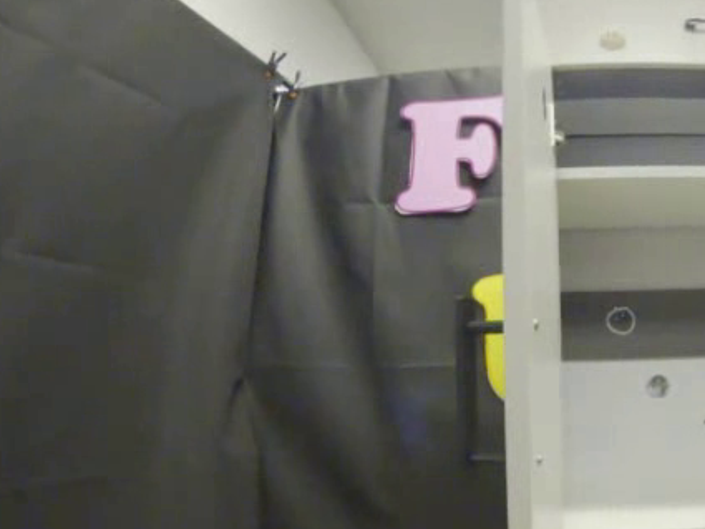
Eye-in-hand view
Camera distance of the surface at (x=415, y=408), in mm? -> 1061mm
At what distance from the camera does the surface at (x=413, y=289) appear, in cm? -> 111.4cm
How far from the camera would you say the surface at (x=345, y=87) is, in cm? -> 133.0cm
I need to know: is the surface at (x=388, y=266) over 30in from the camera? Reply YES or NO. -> YES
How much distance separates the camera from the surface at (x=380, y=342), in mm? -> 1112mm
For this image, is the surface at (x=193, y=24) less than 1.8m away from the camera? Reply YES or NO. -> YES
